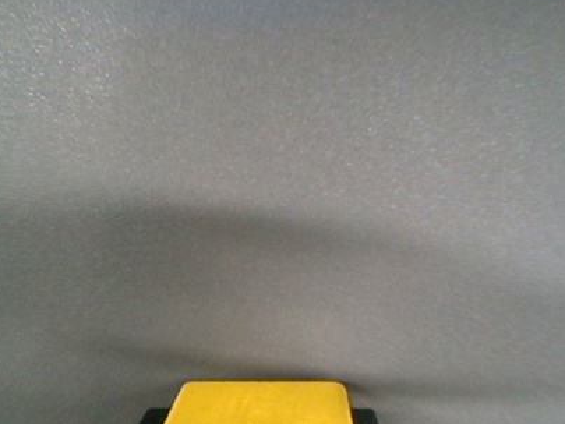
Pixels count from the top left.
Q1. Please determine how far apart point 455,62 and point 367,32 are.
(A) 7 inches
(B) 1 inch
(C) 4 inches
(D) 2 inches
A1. B

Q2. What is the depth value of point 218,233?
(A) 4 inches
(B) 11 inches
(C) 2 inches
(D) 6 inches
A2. D

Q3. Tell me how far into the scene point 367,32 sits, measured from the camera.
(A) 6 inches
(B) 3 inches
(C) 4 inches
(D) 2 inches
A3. A

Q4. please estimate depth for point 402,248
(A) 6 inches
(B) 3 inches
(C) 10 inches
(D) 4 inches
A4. A

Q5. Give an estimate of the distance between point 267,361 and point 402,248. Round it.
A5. 2 inches

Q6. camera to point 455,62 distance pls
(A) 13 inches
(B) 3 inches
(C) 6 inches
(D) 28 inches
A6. C

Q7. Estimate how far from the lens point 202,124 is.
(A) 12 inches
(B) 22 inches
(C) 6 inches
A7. C

